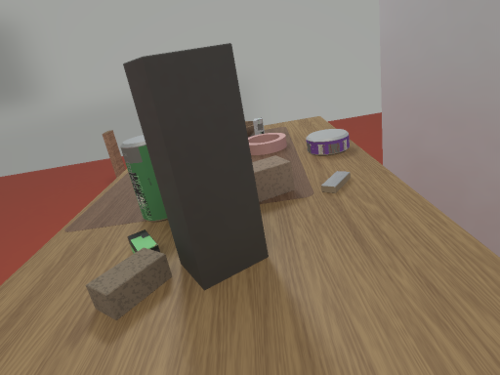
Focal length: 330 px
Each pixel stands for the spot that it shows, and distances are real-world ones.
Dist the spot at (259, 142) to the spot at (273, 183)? 331 millimetres
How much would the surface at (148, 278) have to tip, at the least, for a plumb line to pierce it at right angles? 90 deg
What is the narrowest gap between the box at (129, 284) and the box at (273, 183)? 180 millimetres
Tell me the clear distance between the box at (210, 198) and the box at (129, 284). 16 millimetres
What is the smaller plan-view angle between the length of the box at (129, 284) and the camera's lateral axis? 55 deg
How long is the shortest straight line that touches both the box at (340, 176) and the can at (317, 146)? 117 millimetres
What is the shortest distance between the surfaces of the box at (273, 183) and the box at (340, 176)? 44 millimetres
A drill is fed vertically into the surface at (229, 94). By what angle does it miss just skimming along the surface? 0 deg
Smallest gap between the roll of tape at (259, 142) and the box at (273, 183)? 184 millimetres
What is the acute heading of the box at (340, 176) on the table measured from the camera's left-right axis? 55 deg
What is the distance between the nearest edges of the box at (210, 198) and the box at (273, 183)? 94 millimetres
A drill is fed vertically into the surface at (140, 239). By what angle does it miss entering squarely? 0 deg
